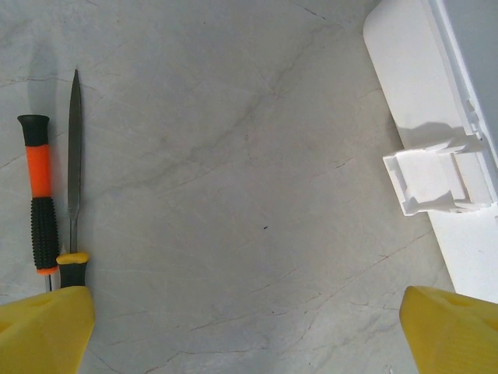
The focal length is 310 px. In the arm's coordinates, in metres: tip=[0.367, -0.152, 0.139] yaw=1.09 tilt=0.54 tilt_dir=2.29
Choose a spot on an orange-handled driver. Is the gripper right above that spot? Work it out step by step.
Orange-handled driver: at (43, 234)
Going straight down, the gripper lands at: (209, 248)
Gap right in the picture ≈ -0.099 m
Gap up in the picture ≈ 0.014 m
Picture right, in the arm's axes = (cos(yaw), sin(yaw)) = (cos(1.09), sin(1.09)) = (0.462, 0.887)
Picture up, in the arm's axes = (-sin(yaw), cos(yaw)) = (-0.887, 0.462)
Move = gap right × picture right + gap up × picture up = -0.099 × (0.462, 0.887) + 0.014 × (-0.887, 0.462) = (-0.058, -0.081) m
New position = tip + move = (0.367, -0.152) + (-0.058, -0.081) = (0.309, -0.233) m
Length of the move = √((-0.058)² + (-0.081)²) = 0.100 m
Lined up (within 0.02 m)? 0.100 ≥ 0.02, so no
